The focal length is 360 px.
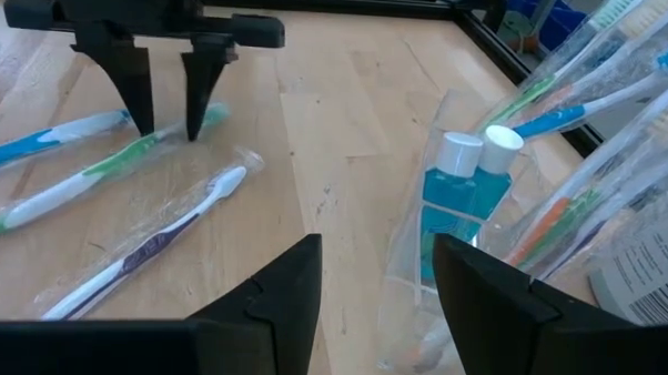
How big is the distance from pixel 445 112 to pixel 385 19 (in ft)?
0.779

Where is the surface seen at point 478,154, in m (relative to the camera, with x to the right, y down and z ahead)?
(0.082, -0.018, 0.200)

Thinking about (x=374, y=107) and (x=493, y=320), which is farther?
(x=374, y=107)

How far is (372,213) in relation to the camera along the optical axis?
0.276 meters

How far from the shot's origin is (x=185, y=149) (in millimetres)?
296

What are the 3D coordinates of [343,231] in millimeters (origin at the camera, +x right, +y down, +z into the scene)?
(7, 32, 262)

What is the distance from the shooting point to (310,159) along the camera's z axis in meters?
0.308

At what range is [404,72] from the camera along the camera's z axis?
43.5 cm

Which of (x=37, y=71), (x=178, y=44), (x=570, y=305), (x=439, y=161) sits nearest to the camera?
(x=570, y=305)

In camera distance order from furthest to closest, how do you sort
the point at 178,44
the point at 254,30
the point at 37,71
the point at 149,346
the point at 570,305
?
the point at 178,44 > the point at 37,71 > the point at 254,30 > the point at 570,305 > the point at 149,346

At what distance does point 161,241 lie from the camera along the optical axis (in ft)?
0.753

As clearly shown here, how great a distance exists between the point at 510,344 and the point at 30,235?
27.4 centimetres

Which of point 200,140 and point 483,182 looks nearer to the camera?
point 483,182

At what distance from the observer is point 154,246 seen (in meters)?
0.227

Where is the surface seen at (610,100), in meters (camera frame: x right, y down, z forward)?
(0.159, -0.050, 0.201)

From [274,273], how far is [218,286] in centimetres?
16.0

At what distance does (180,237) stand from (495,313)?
21.6 centimetres

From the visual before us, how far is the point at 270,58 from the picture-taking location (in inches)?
16.30

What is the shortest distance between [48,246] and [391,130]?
0.280 m

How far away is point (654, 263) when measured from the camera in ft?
0.677

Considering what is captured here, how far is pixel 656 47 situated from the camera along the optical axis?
19.2cm

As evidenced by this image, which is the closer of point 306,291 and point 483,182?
point 306,291

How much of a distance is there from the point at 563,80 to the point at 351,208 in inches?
6.62
